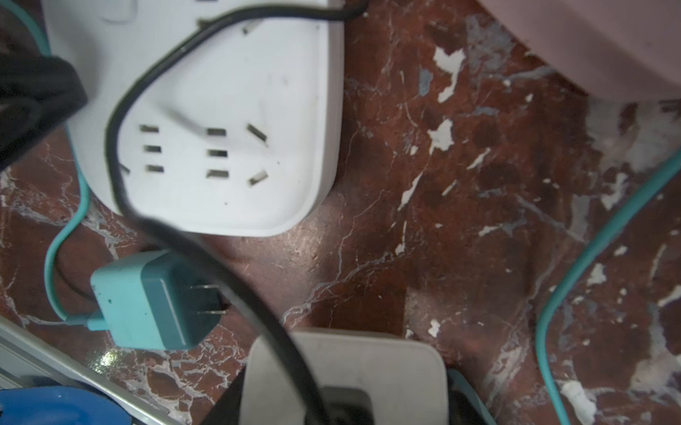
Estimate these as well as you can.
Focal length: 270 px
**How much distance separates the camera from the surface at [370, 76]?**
~10.4 centimetres.

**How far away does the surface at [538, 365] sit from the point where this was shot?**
~12.2 centimetres.

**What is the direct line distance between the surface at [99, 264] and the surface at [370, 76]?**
~17.5 centimetres.

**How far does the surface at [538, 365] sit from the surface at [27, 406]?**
~31.9 centimetres.

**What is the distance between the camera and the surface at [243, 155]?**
~8.8 centimetres.

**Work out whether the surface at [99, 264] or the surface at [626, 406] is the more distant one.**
The surface at [99, 264].

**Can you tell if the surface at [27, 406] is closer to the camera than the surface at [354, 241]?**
No.

